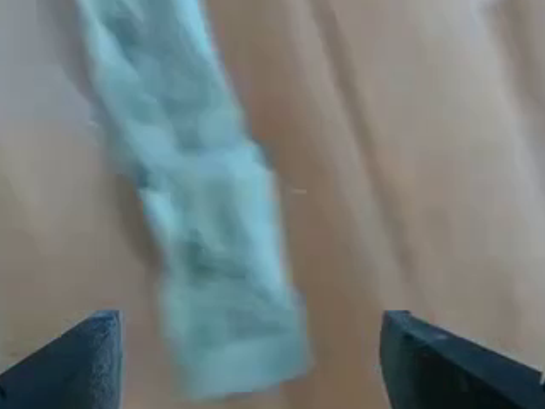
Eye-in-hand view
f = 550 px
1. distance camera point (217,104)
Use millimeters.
141
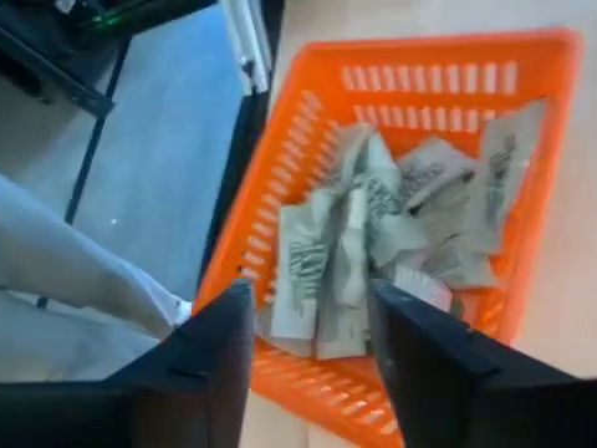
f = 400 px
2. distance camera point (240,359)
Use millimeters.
83
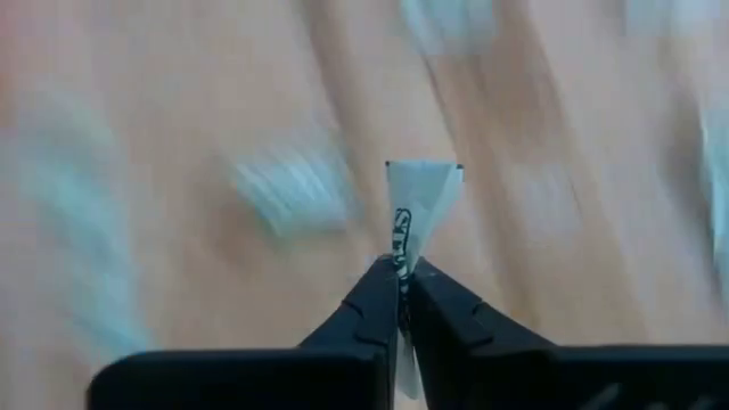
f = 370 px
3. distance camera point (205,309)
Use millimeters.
170
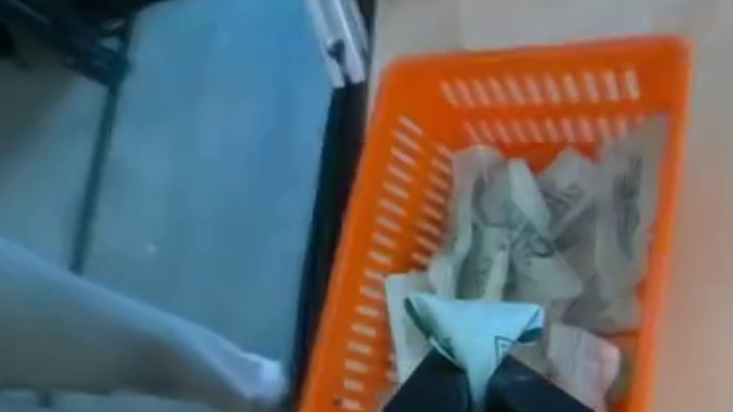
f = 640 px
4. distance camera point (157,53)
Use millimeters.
1580
